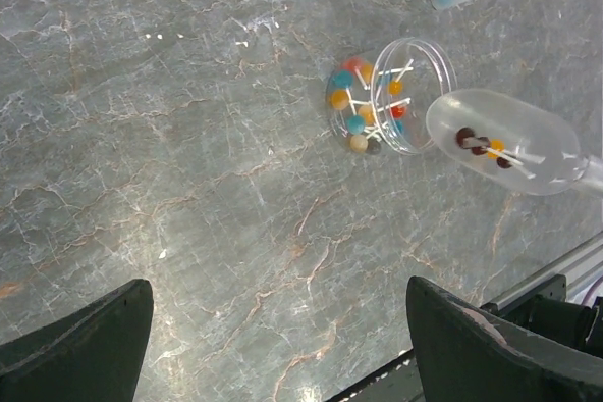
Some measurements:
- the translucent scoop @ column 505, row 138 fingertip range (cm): 24.9
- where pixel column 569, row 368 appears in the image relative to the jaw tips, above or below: below
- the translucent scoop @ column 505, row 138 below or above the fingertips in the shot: above
